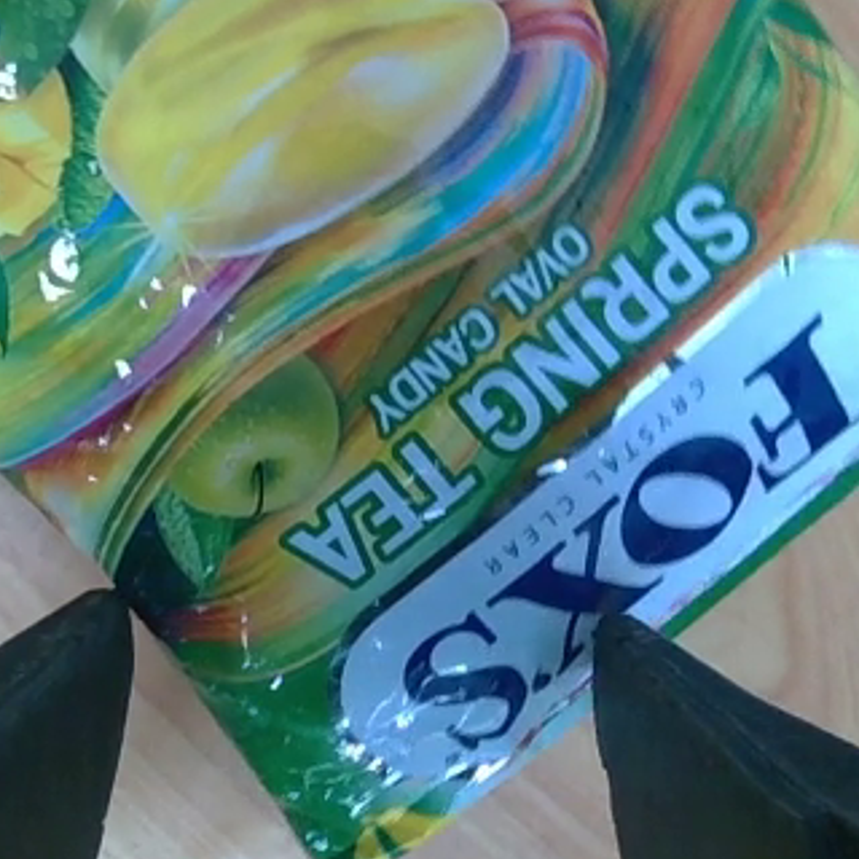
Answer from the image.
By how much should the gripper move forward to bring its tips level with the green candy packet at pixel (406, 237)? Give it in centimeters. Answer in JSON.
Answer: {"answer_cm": 2.6}
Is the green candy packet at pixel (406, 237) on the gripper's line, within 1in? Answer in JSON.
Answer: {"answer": false}
